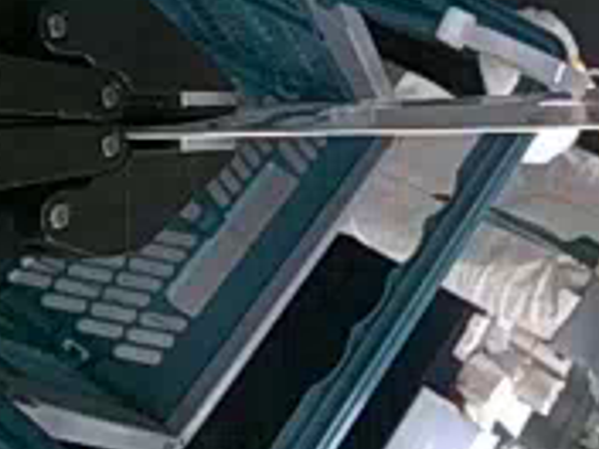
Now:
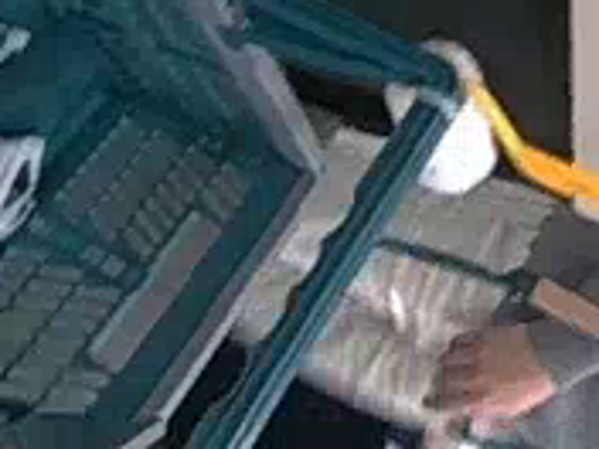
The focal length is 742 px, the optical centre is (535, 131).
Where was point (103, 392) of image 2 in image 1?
[180, 338]
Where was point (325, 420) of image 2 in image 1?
hidden
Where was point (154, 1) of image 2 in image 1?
out of view
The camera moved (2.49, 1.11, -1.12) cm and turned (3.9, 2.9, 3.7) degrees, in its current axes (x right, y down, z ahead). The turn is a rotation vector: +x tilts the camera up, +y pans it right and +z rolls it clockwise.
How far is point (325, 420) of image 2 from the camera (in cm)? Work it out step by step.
Match in image 1: hidden, so can't triangulate
Estimated depth ~ 119.8 cm
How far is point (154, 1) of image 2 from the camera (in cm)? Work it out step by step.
Match in image 1: out of view, so can't triangulate
Estimated depth ~ 32.5 cm
